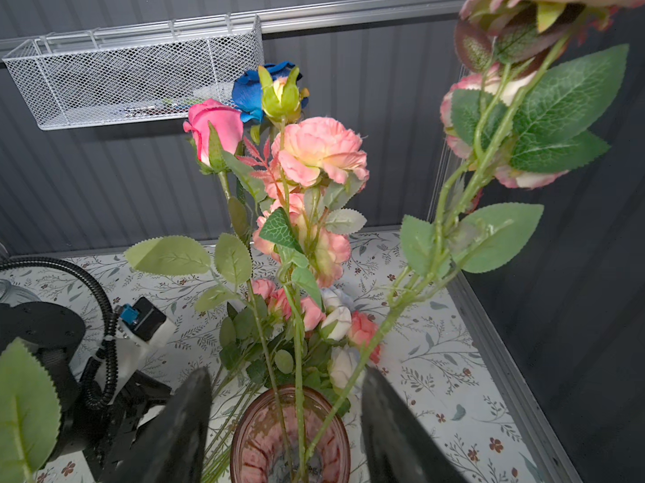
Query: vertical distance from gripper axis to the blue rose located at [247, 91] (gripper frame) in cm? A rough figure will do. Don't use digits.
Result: up: six centimetres
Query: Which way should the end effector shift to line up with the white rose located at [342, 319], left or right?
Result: right
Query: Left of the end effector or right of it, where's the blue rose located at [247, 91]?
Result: left
